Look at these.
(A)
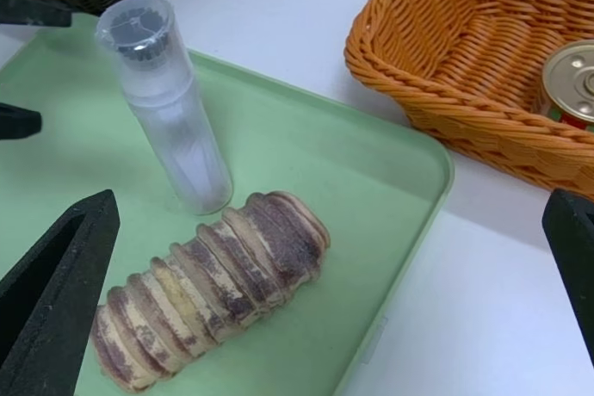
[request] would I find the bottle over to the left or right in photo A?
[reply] left
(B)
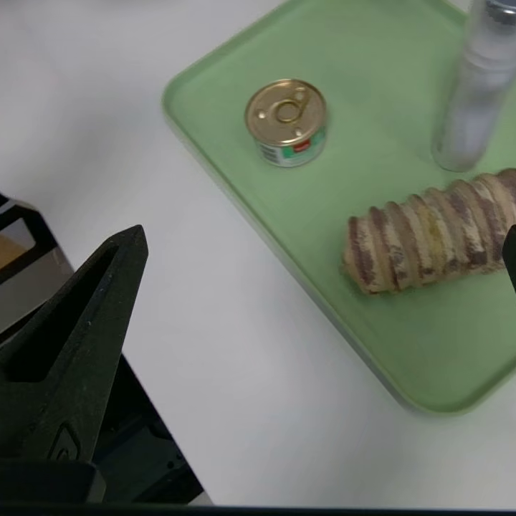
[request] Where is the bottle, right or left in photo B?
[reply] right
